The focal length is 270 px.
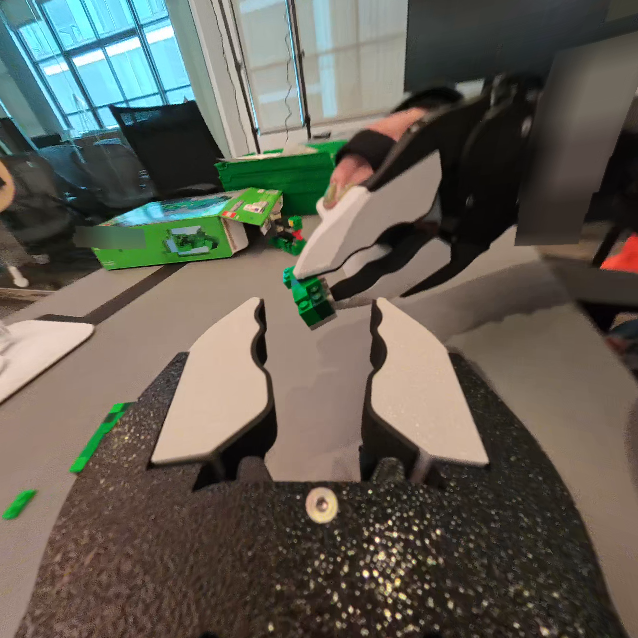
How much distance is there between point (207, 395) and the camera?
0.249 ft

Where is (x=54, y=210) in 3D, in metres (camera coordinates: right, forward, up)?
(-2.284, 2.316, 0.942)

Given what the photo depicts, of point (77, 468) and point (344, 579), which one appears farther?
point (77, 468)

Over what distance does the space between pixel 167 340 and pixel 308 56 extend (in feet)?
14.56

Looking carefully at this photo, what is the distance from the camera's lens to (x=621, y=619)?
0.11m

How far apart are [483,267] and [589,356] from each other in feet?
0.55

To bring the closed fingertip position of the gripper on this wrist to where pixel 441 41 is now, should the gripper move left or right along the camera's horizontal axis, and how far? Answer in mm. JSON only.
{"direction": "right", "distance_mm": 913}

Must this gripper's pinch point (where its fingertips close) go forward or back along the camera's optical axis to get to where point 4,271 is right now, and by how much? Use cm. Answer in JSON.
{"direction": "forward", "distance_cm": 255.6}

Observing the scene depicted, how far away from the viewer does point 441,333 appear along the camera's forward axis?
267 millimetres

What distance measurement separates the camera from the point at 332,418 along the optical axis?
0.21 meters

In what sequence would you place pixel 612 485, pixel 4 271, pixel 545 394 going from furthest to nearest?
1. pixel 4 271
2. pixel 545 394
3. pixel 612 485

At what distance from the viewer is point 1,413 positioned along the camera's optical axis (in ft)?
0.83

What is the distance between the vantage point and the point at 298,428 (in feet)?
0.67

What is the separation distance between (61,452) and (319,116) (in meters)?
4.49

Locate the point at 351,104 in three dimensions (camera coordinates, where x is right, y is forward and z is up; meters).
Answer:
(0.417, 3.481, 2.785)

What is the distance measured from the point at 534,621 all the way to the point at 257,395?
0.06 m

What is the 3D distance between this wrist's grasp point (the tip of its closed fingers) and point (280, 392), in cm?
12.0

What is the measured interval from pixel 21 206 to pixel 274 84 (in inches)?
125.86

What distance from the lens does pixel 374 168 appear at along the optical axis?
0.14m

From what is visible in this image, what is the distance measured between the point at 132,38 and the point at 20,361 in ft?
18.41

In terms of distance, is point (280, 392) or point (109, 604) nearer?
point (109, 604)

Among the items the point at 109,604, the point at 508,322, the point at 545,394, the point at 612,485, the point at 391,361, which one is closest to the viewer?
the point at 109,604

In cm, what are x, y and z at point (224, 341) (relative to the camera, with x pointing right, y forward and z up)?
(-3.4, 9.6, -0.8)

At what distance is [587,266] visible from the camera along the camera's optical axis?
16.40 inches

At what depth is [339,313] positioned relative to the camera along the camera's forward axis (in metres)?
0.32

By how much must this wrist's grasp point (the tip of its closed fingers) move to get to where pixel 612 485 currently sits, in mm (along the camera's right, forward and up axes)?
(166, 7, -103)

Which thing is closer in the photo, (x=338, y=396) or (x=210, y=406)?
(x=210, y=406)
